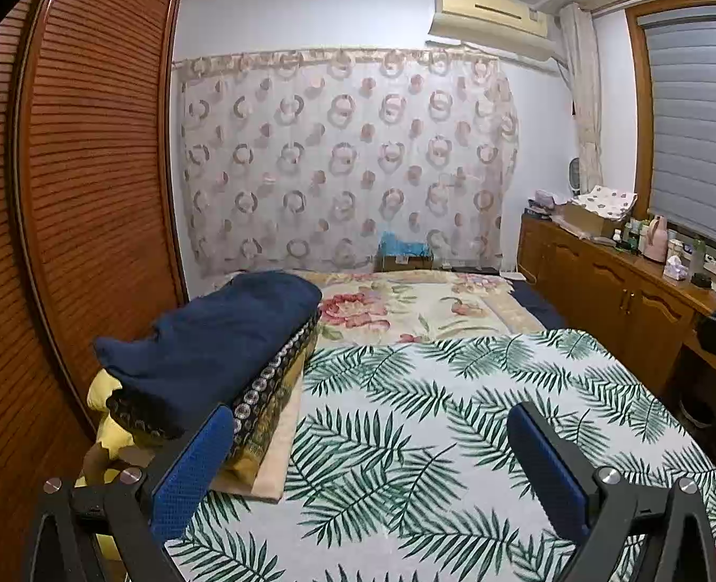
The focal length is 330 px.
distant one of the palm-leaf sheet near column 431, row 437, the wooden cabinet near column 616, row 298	The wooden cabinet.
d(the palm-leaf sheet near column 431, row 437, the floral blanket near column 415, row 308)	91.3 cm.
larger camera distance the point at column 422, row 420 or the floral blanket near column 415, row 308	The floral blanket near column 415, row 308.
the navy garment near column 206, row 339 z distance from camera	31.3 cm.
